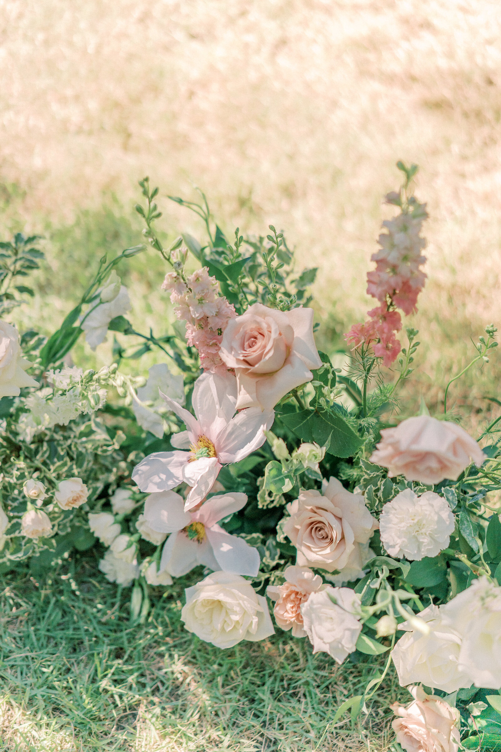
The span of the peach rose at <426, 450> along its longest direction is 3.4 inches.
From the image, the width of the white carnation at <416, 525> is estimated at 2.7 inches.
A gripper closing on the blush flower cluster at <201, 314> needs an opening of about 2.1 inches.
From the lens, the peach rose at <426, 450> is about 25.4 inches away.
